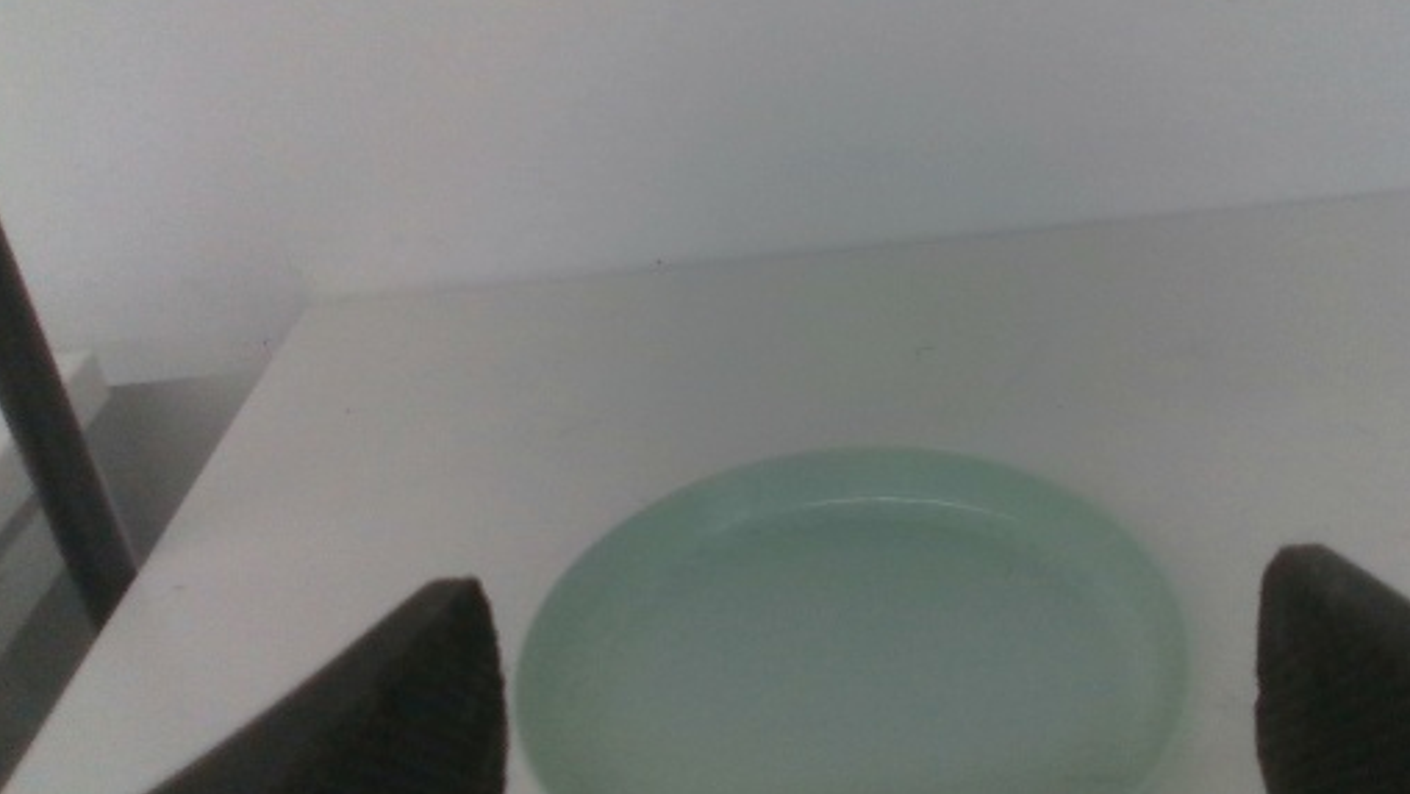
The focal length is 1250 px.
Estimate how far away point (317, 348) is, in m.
0.600
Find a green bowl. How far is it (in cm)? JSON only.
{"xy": [850, 639], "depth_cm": 37.7}
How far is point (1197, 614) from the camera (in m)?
0.381
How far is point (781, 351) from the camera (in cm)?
56.3
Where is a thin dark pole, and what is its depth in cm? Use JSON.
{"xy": [31, 390], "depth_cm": 40.5}
